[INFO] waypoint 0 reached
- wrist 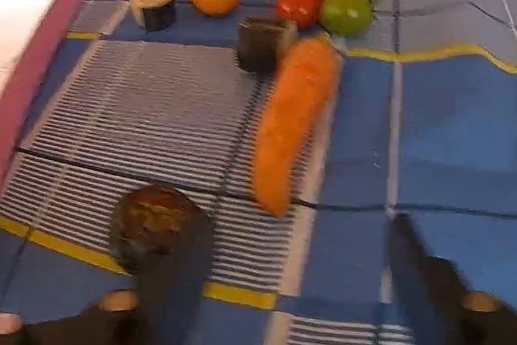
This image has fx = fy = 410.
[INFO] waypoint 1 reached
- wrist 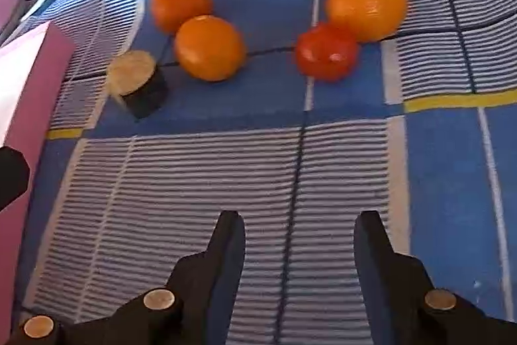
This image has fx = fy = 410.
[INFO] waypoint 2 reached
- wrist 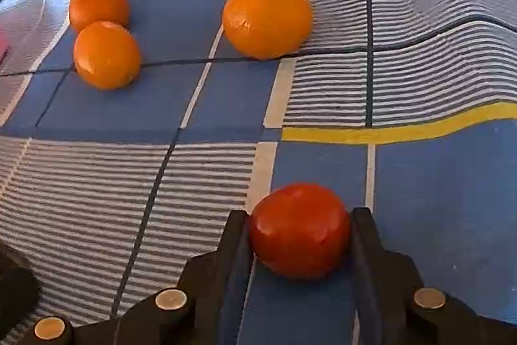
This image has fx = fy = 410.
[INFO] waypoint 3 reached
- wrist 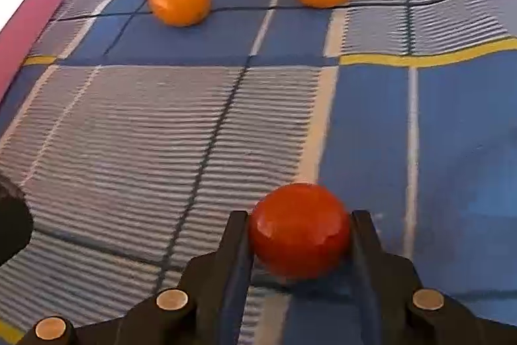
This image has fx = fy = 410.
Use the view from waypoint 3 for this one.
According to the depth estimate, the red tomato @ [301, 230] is 107 mm from the camera.
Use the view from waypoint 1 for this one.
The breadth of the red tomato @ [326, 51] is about 30 mm.
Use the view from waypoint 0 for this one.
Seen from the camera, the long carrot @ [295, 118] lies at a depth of 194 mm.
